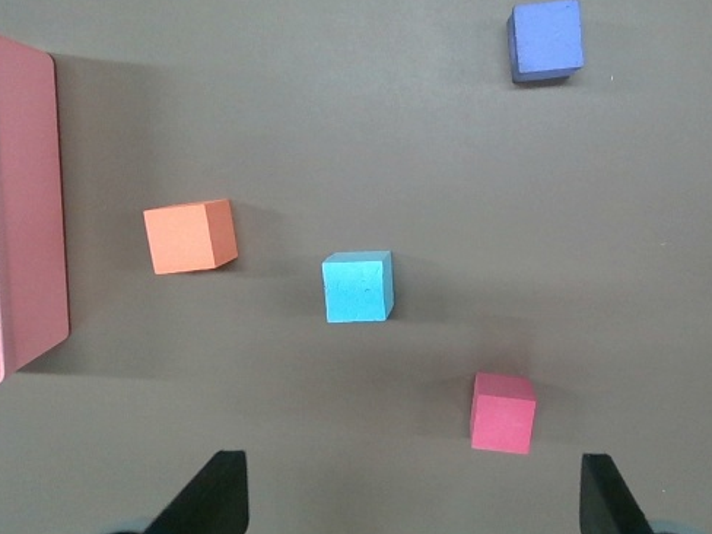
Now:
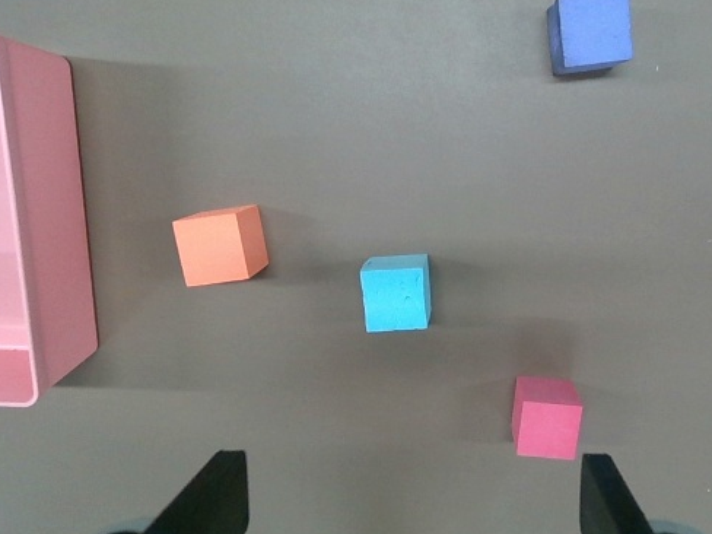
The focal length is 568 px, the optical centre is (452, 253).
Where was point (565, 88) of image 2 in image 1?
[524, 94]
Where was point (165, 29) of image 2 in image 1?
[146, 30]
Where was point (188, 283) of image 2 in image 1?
[157, 271]
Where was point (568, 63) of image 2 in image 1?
[522, 69]
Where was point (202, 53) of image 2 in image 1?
[180, 53]
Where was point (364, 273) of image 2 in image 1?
[326, 265]
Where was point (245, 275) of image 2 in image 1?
[212, 264]
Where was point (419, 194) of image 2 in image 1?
[383, 193]
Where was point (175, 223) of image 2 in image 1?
[146, 213]
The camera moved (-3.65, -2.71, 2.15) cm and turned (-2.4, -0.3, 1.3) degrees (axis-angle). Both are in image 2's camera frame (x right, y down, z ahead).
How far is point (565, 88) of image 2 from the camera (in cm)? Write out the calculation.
Same point in image 1: (524, 94)
Lens distortion: small
With the camera's turn undone = (524, 94) rotated by (2.4, 0.3, -1.3) degrees = (524, 66)
Shift in x = 524 - 565 = -41 px
Pixels from centre = 524 - 452 = 72 px
Depth = (focal length * move right - pixels from centre * move ahead) / shift = (568 * (-3.65) - 72 * 2.15) / (-41) = (-2073.2 - 154.8) / (-41) = -2228 / (-41) = 54.3 cm
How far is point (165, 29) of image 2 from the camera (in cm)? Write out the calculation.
Same point in image 1: (146, 30)
Lens distortion: small
With the camera's turn undone = (146, 30) rotated by (2.4, 0.3, -1.3) degrees = (139, 10)
Shift in x = 139 - 165 = -26 px
Pixels from centre = 139 - 452 = -313 px
Depth = (focal length * move right - pixels from centre * move ahead) / shift = (568 * (-3.65) - (-313) * 2.15) / (-26) = (-2073.2 - (-672.95)) / (-26) = -1400.25 / (-26) = 53.9 cm
